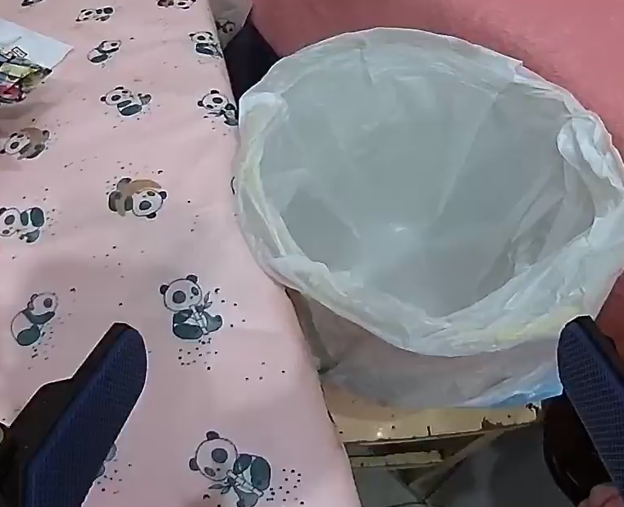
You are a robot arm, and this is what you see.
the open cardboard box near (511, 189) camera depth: Can't see any open cardboard box
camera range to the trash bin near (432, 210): 48.8 cm
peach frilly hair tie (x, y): Peach frilly hair tie not found
